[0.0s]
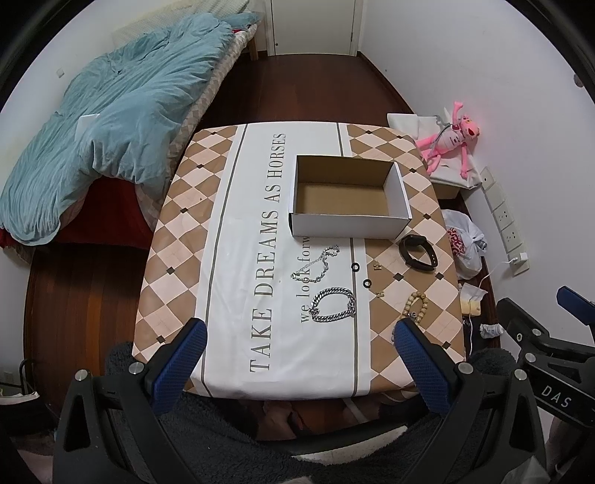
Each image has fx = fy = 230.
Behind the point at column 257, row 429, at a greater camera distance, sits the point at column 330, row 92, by 86.7 cm.
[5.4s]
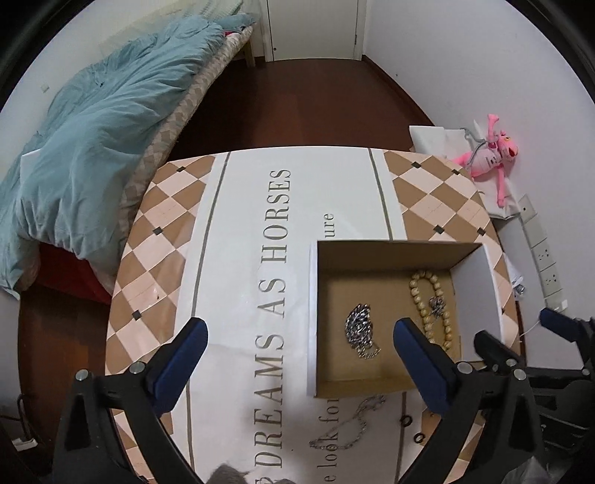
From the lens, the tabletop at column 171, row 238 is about 26.8 cm away.
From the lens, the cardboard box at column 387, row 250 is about 19.2 cm away.
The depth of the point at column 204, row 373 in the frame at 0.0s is 28.6 cm.
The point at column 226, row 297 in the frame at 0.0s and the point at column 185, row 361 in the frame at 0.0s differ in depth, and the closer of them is the point at column 185, row 361 in the frame at 0.0s.
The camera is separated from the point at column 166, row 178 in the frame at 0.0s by 45.9 cm.
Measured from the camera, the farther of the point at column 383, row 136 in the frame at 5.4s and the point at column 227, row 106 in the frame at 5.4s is the point at column 227, row 106 in the frame at 5.4s.
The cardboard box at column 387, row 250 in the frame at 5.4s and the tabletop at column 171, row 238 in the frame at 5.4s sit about 25.8 cm from each other.
